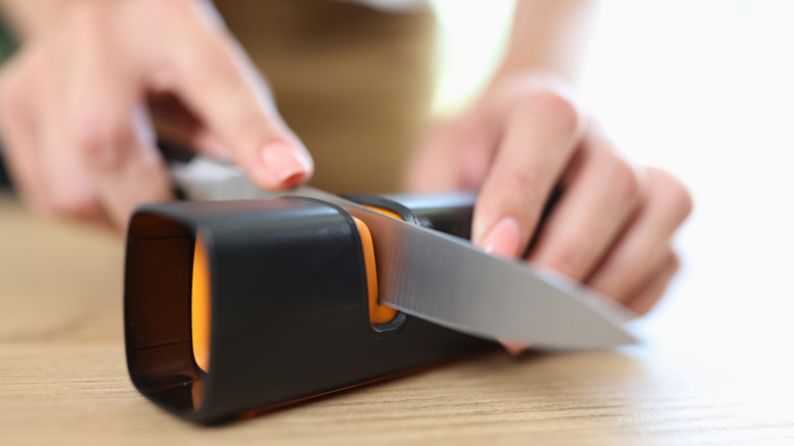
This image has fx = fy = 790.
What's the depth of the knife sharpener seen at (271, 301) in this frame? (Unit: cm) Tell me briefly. Roughly 21.8 cm from the viewpoint.
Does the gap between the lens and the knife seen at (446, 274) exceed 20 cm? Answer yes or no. Yes
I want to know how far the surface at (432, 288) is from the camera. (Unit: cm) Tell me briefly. Estimated at 23.9 cm.
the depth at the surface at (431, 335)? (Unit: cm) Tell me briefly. Maybe 26.1 cm.
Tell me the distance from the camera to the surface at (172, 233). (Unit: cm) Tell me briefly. The depth is 24.5 cm.
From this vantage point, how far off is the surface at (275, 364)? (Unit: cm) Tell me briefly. 22.1 cm, roughly.
